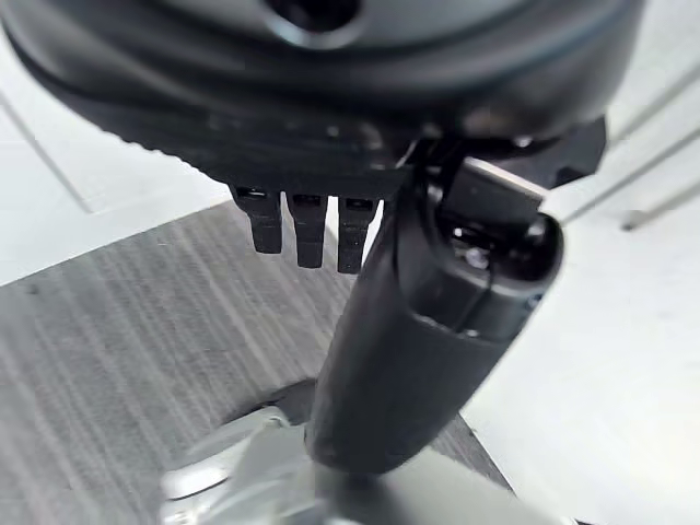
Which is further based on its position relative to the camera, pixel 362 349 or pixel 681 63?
pixel 681 63

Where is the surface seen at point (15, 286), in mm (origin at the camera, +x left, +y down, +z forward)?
(601, 19, 563)

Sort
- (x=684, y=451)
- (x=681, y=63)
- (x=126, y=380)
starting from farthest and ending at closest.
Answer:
1. (x=126, y=380)
2. (x=684, y=451)
3. (x=681, y=63)

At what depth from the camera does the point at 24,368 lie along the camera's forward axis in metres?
0.525

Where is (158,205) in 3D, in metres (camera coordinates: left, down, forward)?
(0.403, -0.136, 0.645)

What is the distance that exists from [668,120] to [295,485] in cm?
33.9

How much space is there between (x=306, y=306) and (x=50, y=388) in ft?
1.430

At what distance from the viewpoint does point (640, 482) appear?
1.501ft

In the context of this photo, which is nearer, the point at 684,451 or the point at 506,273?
the point at 506,273

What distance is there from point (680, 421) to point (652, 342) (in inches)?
4.15

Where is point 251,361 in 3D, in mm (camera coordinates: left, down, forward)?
(221, 166, 639)

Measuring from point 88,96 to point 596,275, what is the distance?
424 millimetres

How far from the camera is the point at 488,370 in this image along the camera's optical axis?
67mm

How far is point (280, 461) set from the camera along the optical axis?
0.166 meters

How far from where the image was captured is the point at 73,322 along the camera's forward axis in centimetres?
56.9

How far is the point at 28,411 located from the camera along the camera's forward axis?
1.667 ft

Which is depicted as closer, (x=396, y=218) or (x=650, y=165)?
(x=396, y=218)

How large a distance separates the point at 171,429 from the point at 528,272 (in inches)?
26.28

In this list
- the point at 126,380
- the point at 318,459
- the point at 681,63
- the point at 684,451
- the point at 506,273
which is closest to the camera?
the point at 506,273

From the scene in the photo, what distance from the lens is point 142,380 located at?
1.874 ft

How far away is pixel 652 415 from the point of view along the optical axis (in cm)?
39.0

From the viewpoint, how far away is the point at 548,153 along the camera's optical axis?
0.181ft

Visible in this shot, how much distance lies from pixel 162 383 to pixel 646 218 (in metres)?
0.709
